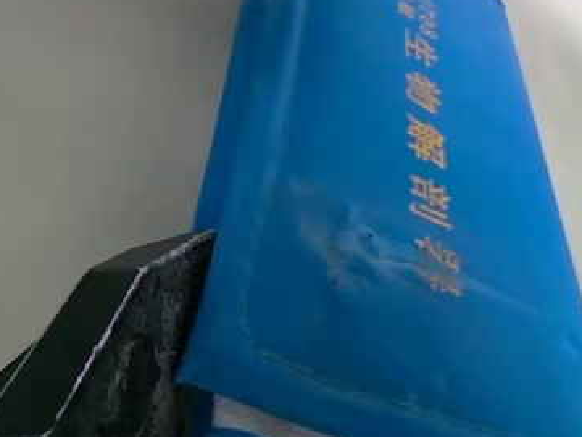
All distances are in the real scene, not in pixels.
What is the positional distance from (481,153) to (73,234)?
85mm

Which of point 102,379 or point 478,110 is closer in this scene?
point 102,379

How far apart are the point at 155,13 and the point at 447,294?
0.302 feet

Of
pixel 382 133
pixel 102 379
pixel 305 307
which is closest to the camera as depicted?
pixel 102 379

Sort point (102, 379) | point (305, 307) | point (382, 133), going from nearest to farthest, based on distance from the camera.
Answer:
point (102, 379)
point (305, 307)
point (382, 133)

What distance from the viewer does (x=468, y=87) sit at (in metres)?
0.153

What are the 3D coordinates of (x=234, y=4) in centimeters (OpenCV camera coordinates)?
(-1.4, -5.6, 16.6)

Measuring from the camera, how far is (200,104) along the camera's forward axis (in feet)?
0.449

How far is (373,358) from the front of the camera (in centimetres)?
9.0

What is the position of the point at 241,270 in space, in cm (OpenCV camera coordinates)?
(-0.7, 0.7, 8.9)

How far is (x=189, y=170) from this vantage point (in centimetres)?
12.5

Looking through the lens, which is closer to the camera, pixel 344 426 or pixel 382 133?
pixel 344 426

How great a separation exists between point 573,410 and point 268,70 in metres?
0.083

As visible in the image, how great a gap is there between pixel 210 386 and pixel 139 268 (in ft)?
0.054

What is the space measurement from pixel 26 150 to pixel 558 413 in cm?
10.0

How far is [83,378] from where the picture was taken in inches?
2.52

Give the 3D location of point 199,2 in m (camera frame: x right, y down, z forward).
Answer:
(-0.022, -0.053, 0.158)

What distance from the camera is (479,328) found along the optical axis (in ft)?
0.345

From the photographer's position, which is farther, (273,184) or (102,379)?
(273,184)

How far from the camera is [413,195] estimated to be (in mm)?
115

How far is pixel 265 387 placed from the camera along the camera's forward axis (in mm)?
80

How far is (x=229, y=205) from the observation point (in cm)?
9.8

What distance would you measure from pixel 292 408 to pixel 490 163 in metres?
0.081
